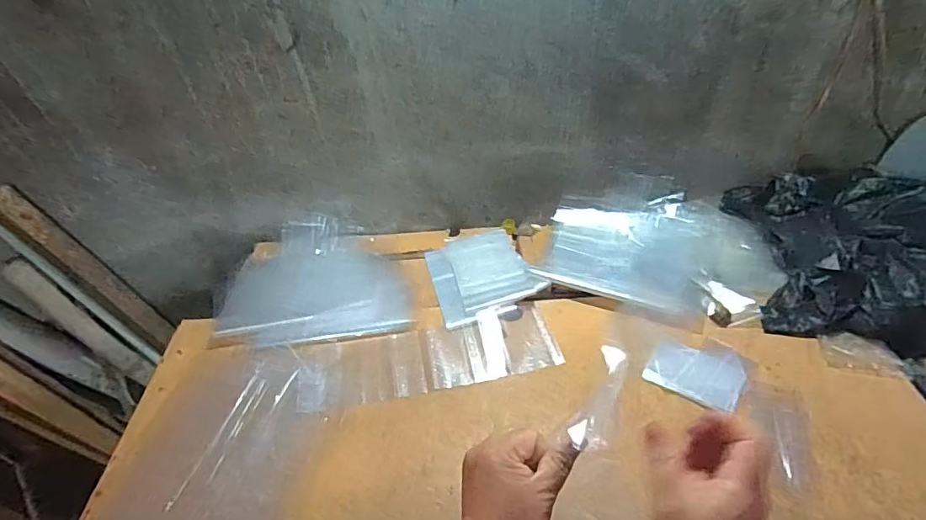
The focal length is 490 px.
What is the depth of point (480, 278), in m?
0.828
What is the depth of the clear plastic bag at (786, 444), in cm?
59.4
